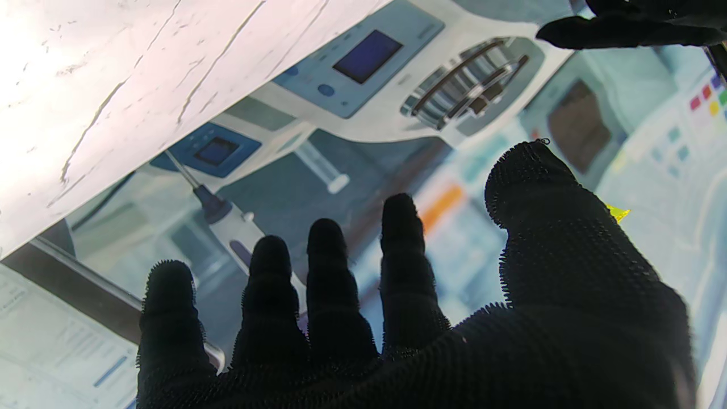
<question>How far away does point (175, 251) sit from the point where this was shot, in inches? Roughly is fine.</question>
<answer>17</answer>
<question>please estimate depth for point (28, 45)
Use inches. Roughly is fine.</question>
<answer>5</answer>
<question>Estimate depth: point (367, 287). Use inches. Roughly is fine.</question>
<answer>19</answer>
<question>Point (252, 59) or point (584, 92), which one's closer?</question>
<answer>point (252, 59)</answer>
